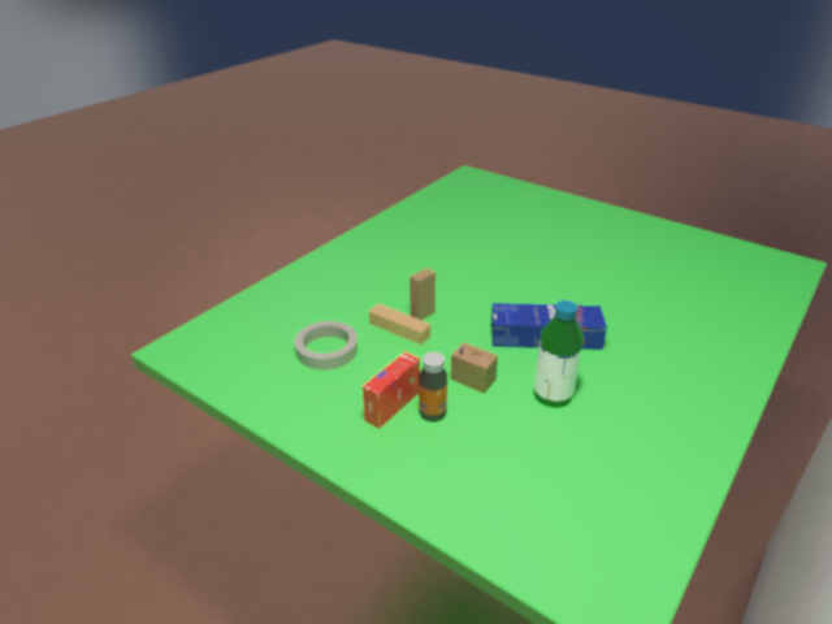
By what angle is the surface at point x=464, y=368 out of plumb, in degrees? 1 deg
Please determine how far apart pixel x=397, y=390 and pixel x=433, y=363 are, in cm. 7.7 cm
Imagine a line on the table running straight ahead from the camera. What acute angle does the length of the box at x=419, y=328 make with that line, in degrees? 55 deg
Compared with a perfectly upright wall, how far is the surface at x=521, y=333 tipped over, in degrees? 0 deg
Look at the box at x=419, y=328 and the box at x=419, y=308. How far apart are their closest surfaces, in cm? 2.3 cm
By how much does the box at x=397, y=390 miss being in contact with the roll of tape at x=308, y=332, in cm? 10.8 cm
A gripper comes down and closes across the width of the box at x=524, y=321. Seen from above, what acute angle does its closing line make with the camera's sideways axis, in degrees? 87 deg
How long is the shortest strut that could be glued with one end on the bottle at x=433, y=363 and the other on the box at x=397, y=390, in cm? 1.9 cm
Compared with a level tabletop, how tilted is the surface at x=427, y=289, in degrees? 90 deg
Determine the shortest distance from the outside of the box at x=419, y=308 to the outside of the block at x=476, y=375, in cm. 14.1 cm
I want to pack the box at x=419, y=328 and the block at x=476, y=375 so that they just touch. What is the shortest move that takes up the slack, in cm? 8.6 cm
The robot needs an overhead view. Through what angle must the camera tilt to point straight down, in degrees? 55 deg
